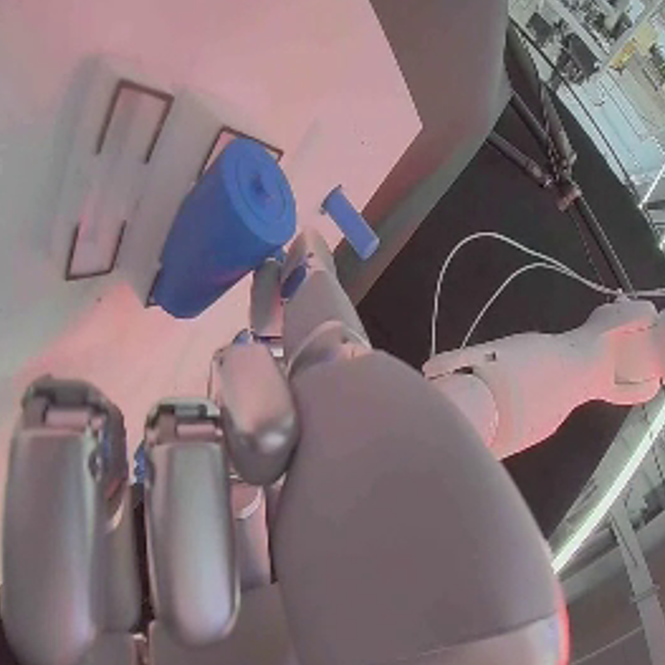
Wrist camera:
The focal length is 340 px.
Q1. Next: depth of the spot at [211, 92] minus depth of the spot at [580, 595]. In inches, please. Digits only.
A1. -78.3

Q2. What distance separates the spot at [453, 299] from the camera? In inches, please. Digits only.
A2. 34.6

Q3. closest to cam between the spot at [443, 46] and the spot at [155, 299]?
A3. spot at [155, 299]

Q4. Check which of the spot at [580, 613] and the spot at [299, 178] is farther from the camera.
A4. spot at [580, 613]

